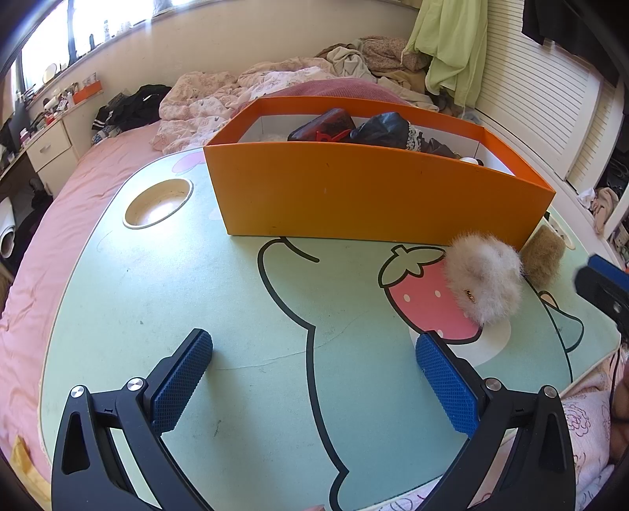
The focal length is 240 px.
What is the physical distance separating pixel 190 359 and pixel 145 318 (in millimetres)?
61

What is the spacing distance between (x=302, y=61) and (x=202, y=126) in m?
0.662

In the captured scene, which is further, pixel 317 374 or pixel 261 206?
pixel 261 206

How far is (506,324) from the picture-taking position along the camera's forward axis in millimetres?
117

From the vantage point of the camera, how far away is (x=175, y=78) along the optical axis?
2.696ft

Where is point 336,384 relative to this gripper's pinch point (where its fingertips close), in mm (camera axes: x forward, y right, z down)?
(-29, 11, 21)

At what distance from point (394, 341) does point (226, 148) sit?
0.133 metres

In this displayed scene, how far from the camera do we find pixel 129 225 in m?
0.174

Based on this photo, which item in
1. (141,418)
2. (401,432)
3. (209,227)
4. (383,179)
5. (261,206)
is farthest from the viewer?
(209,227)

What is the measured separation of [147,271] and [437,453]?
0.204 metres

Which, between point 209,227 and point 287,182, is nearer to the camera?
point 287,182

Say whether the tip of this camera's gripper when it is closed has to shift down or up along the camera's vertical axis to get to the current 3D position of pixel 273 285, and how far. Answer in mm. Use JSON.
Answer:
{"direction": "up", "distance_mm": 22}

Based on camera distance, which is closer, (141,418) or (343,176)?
(141,418)

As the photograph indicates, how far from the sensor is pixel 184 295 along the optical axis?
13.1 centimetres

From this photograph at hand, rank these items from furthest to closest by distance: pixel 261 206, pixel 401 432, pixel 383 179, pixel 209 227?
pixel 209 227 > pixel 261 206 > pixel 383 179 > pixel 401 432

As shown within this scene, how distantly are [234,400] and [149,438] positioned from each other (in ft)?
0.190

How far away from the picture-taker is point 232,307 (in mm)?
127

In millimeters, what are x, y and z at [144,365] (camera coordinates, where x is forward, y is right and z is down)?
(100, -92, 56)

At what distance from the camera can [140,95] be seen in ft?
2.475

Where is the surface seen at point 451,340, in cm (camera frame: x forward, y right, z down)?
(11.3, 7.7, 4.3)

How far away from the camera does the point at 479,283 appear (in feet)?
0.362

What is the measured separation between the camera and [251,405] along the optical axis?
0.094 m

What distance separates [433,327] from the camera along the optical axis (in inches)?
4.69

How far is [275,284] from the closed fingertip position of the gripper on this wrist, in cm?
3.2

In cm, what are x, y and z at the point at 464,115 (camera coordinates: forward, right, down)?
(77.0, 67.7, -66.0)

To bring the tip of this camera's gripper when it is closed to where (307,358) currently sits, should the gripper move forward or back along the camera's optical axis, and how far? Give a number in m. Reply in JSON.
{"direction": "back", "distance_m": 0.020}

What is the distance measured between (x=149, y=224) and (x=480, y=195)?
0.810 feet
